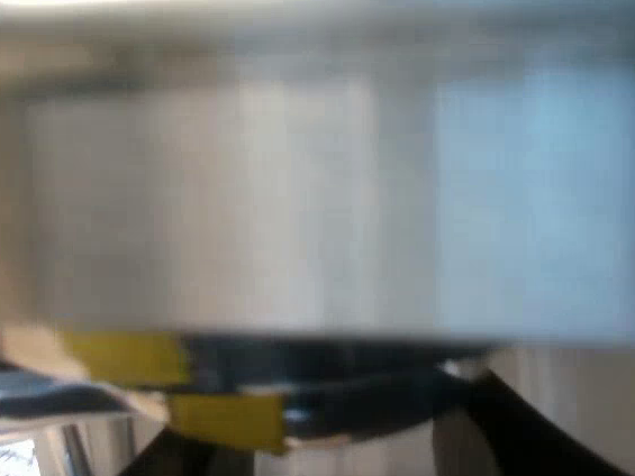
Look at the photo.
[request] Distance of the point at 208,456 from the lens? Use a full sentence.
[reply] The point at 208,456 has a depth from the camera of 8.2 cm.
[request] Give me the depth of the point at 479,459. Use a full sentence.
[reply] Looking through the camera, the point at 479,459 is about 8.4 cm away.
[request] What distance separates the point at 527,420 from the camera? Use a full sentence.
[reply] From the lens, the point at 527,420 is about 8.1 cm away.
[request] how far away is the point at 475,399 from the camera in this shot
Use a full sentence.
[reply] The camera sees the point at 475,399 at a depth of 8.9 cm.
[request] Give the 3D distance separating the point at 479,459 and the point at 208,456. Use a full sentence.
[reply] A straight line from the point at 479,459 to the point at 208,456 would be 3.3 cm long.
